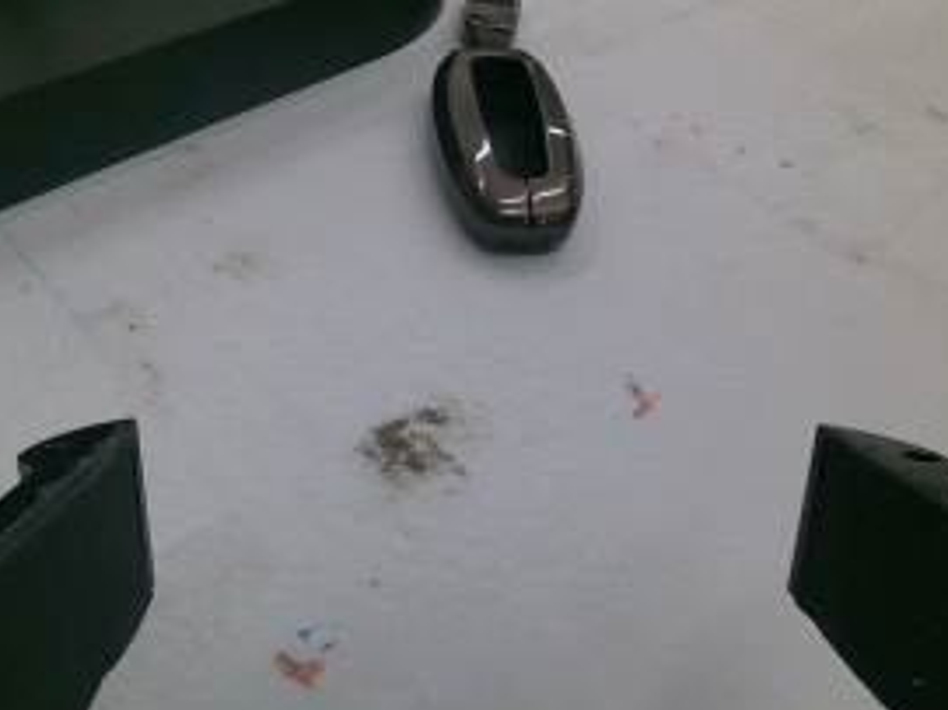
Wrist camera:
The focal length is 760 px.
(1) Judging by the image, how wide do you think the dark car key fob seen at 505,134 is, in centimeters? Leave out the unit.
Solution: 3.9
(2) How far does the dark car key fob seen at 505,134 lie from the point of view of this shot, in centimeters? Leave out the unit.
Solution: 22.0
